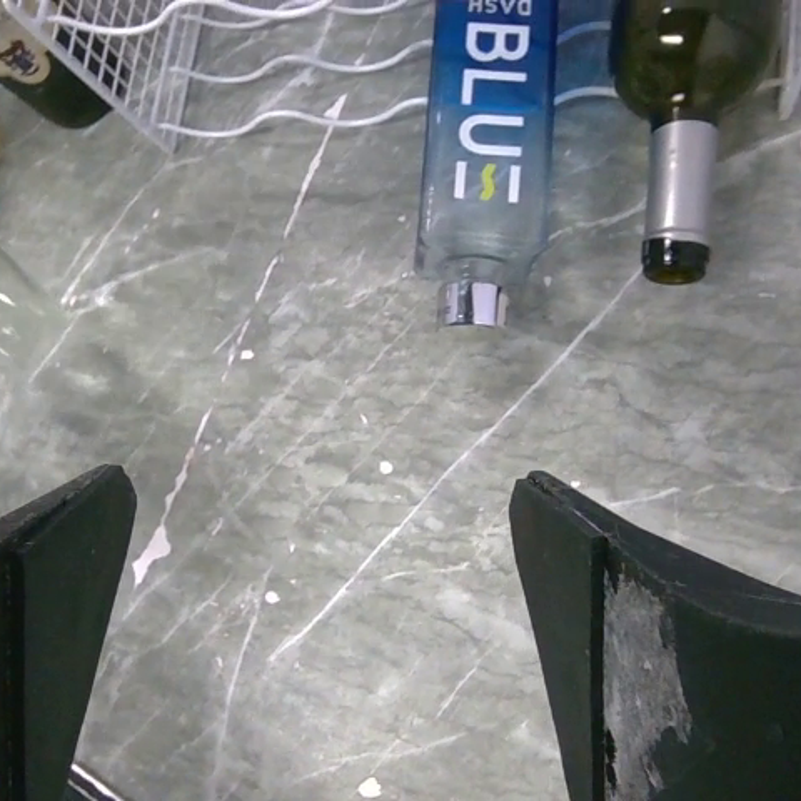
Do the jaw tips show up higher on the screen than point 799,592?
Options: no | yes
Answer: yes
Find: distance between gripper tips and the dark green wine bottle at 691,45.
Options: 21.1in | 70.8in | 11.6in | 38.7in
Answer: 11.6in
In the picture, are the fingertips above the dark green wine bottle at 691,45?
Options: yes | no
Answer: no
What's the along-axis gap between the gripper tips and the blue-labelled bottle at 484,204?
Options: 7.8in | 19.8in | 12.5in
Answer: 7.8in
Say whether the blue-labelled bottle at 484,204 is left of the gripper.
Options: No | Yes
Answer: No
